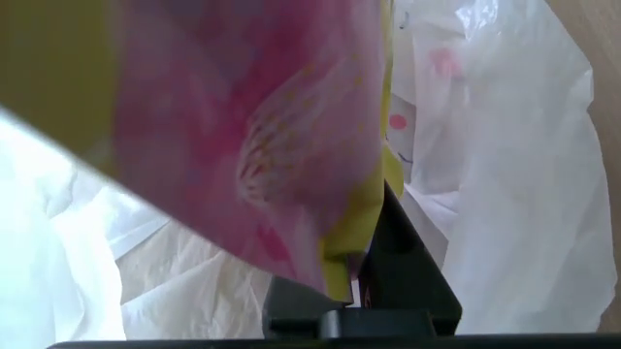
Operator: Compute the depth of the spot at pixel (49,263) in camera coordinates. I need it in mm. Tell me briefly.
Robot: The depth of the spot at pixel (49,263) is 184 mm.
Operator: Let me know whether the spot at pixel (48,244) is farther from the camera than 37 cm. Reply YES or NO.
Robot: NO
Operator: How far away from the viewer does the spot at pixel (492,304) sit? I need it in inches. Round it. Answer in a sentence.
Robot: From the lens, the spot at pixel (492,304) is about 7 in away.
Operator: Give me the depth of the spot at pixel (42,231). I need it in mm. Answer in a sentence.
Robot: In this image, the depth of the spot at pixel (42,231) is roughly 191 mm.
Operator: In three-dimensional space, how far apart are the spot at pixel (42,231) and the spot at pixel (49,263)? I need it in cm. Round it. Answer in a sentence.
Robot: As the crow flies, the spot at pixel (42,231) to the spot at pixel (49,263) is 2 cm.
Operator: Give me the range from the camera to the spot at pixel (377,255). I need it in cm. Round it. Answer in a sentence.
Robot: The distance from the camera to the spot at pixel (377,255) is 8 cm.
